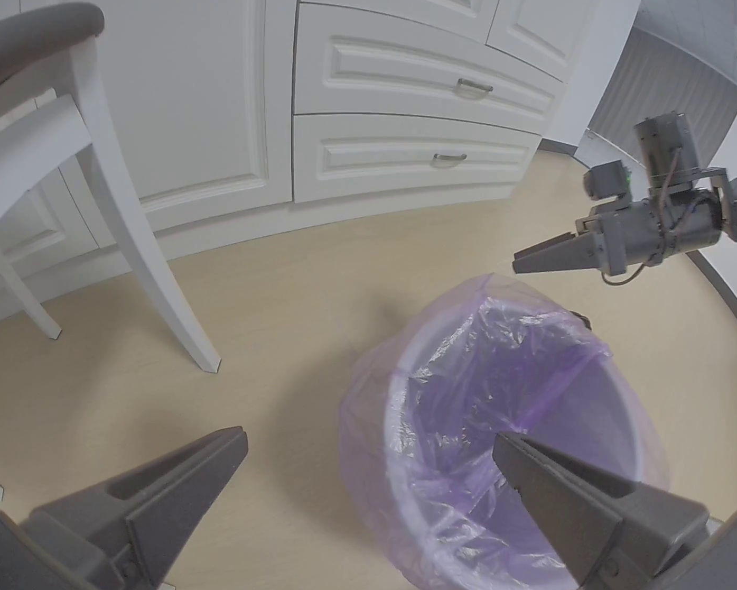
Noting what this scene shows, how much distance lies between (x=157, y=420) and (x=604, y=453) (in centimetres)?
54.4

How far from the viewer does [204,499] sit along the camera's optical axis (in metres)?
0.062

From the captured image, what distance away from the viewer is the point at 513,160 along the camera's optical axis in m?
0.766

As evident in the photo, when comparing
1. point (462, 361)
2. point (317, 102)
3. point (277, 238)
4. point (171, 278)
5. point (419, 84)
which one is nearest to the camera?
point (462, 361)

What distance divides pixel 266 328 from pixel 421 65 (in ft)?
1.871

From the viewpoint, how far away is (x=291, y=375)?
407 millimetres

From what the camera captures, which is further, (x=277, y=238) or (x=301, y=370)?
(x=277, y=238)

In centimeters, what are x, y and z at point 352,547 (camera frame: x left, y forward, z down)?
(2.1, 26.2, 31.2)

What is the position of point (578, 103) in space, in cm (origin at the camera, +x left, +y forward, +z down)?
(-151.0, 142.3, -138.9)

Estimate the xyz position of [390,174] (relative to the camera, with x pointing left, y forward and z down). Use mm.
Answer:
(-52, 612, -283)

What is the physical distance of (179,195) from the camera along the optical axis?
42.0 cm

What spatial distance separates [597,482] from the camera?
0.048 metres

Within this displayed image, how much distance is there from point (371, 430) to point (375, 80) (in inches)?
21.44

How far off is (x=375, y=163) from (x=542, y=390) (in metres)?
0.533

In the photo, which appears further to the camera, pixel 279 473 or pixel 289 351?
pixel 289 351

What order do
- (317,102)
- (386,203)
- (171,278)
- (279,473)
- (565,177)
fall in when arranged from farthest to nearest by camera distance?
1. (565,177)
2. (386,203)
3. (317,102)
4. (279,473)
5. (171,278)

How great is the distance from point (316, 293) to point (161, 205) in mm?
335

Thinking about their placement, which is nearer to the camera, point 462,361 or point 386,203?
point 462,361

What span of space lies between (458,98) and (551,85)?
14.12 inches

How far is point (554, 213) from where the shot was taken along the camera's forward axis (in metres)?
0.957

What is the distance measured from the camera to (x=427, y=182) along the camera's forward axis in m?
0.685

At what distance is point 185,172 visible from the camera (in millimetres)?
394

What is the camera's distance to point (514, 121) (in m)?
0.633
